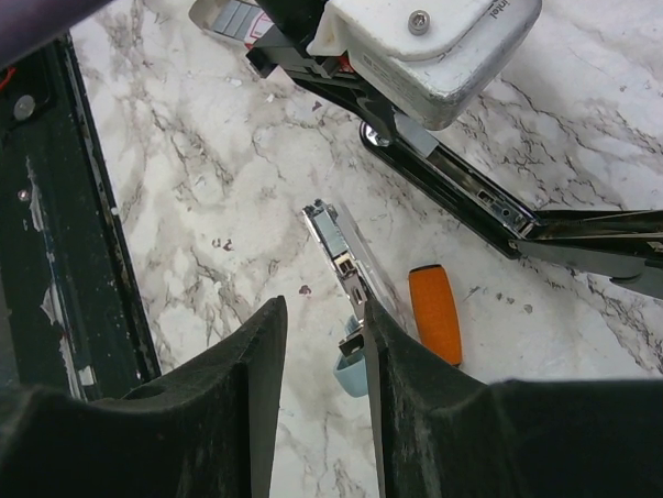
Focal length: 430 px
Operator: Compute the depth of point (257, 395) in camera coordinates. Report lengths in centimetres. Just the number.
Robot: 10.1
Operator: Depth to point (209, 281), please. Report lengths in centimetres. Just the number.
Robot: 35.4
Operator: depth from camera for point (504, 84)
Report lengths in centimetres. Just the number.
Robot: 31.0
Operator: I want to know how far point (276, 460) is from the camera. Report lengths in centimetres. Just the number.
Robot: 30.4
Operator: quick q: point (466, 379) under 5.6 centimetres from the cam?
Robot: No.
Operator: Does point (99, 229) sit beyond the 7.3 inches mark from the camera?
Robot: Yes.
